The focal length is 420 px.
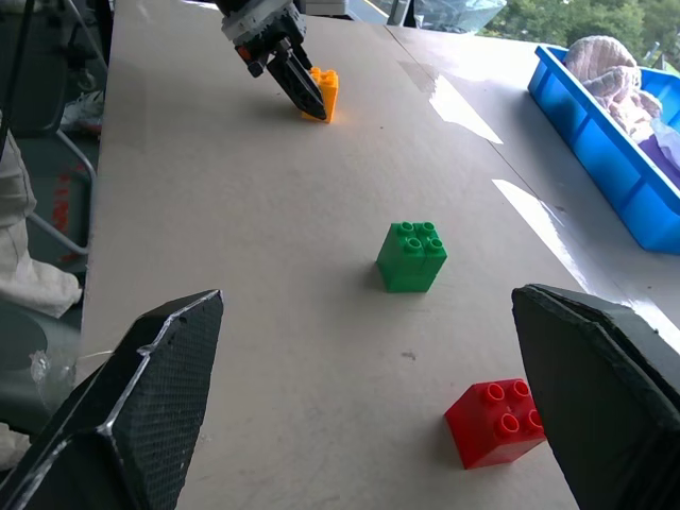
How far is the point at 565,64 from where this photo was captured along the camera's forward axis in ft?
1.62

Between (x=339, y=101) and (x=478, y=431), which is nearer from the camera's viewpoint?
(x=478, y=431)

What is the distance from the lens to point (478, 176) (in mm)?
408

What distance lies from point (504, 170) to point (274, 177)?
241 millimetres

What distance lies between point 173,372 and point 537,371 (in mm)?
72

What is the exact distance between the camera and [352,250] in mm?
302

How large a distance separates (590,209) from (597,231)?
0.03 m

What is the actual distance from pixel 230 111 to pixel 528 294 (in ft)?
1.17

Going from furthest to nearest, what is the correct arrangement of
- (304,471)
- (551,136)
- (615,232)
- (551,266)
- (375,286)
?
(551,136)
(615,232)
(551,266)
(375,286)
(304,471)

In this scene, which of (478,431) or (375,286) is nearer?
(478,431)

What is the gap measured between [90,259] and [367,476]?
200mm

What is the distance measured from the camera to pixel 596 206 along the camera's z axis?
420mm

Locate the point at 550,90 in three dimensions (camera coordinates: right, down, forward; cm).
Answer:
(25.8, -19.4, 49.3)

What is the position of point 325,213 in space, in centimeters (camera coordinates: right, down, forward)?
(-0.6, -3.2, 32.3)

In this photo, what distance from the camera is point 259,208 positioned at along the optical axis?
1.022ft

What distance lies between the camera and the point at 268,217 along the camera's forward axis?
30.7 cm

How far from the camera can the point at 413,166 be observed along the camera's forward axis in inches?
15.51

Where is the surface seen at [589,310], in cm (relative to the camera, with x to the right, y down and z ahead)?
(4.7, 1.0, 7.6)

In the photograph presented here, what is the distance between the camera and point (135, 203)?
0.29m

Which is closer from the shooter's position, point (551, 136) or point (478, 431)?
point (478, 431)

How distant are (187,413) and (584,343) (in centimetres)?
7.2

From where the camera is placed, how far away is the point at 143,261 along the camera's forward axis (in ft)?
0.85

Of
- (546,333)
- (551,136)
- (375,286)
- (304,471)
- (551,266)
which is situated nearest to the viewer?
(546,333)
